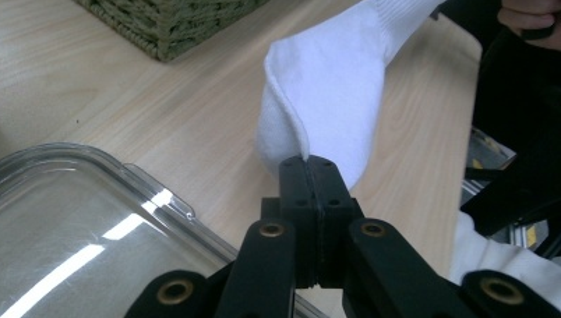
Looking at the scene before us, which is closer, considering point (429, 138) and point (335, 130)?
point (335, 130)

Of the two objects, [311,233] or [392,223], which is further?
[392,223]

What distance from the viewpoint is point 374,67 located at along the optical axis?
189 mm

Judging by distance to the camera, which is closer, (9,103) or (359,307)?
(359,307)

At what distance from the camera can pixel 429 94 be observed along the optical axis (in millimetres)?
302

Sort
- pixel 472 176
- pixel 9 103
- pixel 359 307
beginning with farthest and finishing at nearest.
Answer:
pixel 472 176 > pixel 9 103 > pixel 359 307

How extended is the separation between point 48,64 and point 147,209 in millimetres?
104

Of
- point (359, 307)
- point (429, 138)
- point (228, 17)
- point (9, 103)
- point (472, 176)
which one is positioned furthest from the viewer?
point (472, 176)

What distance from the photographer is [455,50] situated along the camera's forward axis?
38.1cm

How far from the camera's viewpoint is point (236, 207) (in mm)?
163

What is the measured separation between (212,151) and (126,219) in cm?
5.9

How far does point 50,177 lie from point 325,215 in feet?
0.419

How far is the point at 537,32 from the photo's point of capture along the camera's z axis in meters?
0.275

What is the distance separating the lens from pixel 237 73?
0.218m

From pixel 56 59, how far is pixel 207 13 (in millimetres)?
94

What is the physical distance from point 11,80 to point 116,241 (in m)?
0.105

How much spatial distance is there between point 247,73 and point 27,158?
14.0 centimetres

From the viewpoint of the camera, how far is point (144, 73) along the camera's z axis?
0.187m

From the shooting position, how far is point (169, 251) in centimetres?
13.8

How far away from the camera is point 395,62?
0.310 m

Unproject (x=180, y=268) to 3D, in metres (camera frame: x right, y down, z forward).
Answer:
(-0.045, 0.050, 0.136)

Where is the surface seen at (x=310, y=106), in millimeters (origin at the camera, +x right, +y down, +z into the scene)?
(15, -27, 157)

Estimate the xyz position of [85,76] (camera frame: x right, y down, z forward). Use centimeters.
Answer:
(-11.2, -4.8, 17.1)
